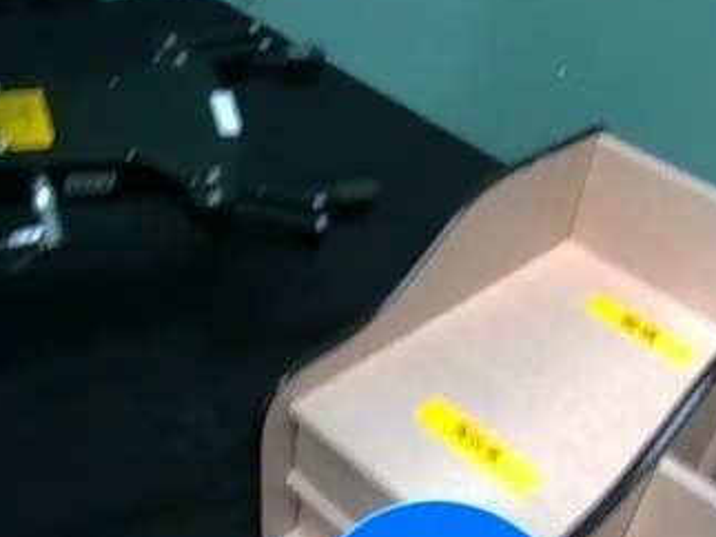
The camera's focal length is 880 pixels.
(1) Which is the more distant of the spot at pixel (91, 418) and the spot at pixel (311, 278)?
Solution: the spot at pixel (311, 278)
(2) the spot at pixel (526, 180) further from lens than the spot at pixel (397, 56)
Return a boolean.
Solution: false
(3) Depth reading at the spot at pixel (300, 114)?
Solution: 67.0 cm
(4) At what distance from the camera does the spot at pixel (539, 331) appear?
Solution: 35.0 cm
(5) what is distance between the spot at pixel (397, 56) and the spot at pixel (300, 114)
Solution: 9.1 cm
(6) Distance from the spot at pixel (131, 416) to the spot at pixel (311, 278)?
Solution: 14.2 cm
